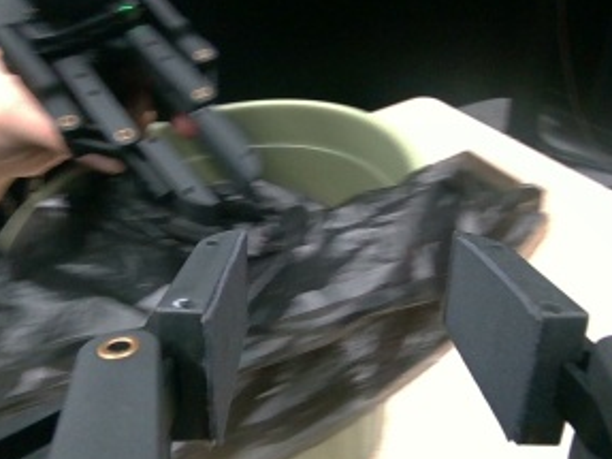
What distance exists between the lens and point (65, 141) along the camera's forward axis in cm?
18.9

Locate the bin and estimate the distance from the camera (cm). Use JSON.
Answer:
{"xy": [331, 144], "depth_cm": 30.3}

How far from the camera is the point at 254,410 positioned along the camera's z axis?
0.520ft

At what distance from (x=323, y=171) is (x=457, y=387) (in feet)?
0.623

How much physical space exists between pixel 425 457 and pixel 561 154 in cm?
160.3

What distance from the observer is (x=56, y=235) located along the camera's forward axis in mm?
222

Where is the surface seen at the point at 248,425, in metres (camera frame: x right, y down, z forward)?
(-0.020, 0.068, 0.160)

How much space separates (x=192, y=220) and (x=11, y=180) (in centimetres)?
16.5

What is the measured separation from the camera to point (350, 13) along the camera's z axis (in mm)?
1281

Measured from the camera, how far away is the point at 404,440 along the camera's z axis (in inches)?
12.70

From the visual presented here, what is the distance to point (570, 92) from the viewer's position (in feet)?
5.040

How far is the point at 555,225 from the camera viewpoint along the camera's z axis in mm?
465

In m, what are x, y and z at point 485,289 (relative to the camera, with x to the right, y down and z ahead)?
(0.033, 0.011, 0.085)

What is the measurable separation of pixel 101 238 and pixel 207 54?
3.95 inches

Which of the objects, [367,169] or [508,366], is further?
[367,169]

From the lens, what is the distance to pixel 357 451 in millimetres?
283

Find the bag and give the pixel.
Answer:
(363, 240)

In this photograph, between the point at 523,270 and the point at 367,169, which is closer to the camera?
the point at 523,270

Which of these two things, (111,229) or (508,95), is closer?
(111,229)
